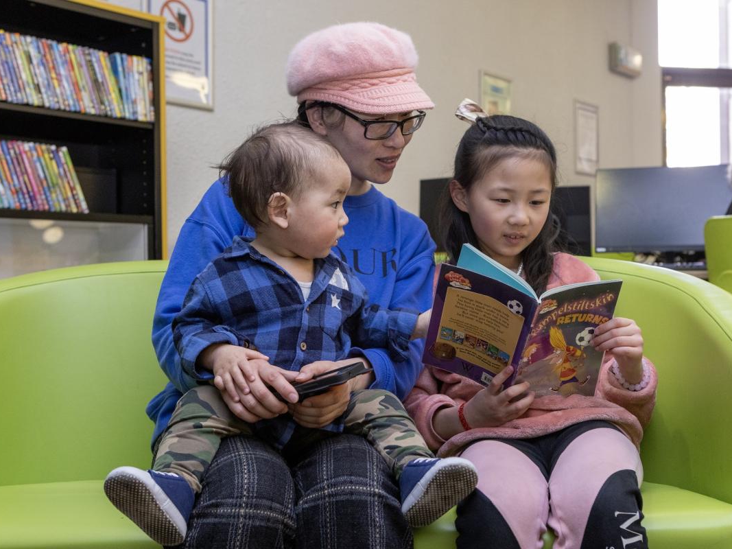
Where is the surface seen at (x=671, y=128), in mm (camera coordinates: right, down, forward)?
(2391, -1139, 6415)

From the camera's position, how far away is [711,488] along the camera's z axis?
1286 mm

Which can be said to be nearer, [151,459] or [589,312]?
[589,312]

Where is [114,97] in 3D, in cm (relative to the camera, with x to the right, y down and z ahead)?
(-80, -56, 262)

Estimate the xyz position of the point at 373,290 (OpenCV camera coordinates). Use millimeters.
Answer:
(13, 29, 1459)

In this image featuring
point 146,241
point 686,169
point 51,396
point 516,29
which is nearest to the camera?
point 51,396

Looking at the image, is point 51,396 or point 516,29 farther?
point 516,29

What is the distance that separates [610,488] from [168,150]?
236cm

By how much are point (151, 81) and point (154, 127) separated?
0.50 ft

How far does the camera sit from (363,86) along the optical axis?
1475mm

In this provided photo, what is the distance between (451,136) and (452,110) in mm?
155

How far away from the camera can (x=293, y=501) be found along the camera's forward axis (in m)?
1.10

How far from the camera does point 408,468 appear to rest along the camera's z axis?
3.64ft

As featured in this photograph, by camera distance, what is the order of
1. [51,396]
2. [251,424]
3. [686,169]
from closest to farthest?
[251,424] → [51,396] → [686,169]

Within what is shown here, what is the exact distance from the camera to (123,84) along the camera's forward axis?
2.63m

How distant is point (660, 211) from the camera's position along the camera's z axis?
13.1 ft

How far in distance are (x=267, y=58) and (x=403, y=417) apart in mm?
2517

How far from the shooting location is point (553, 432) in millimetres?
1336

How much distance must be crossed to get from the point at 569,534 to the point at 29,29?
2.27m

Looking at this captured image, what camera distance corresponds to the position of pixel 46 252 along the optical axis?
2624 mm

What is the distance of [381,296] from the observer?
145 centimetres

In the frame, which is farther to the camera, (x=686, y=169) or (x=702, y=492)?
(x=686, y=169)

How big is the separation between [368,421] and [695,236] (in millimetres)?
3191
